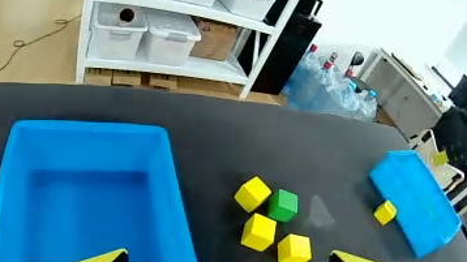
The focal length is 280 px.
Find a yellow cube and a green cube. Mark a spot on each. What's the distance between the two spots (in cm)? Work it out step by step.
Yellow cube: pixel (260, 230), depth ≈ 30.7 cm
Green cube: pixel (283, 207), depth ≈ 34.6 cm
Gap across the image ≈ 3.9 cm
Depth gap = 34.6 − 30.7 = 3.9 cm
Total distance = √(gap across the image² + depth gap²) = √(3.9² + 3.9²) = 5.5 cm
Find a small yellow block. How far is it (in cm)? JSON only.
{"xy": [295, 247], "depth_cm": 30.9}
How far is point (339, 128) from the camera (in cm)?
62.5
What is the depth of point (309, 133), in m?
0.548
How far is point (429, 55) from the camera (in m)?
2.594
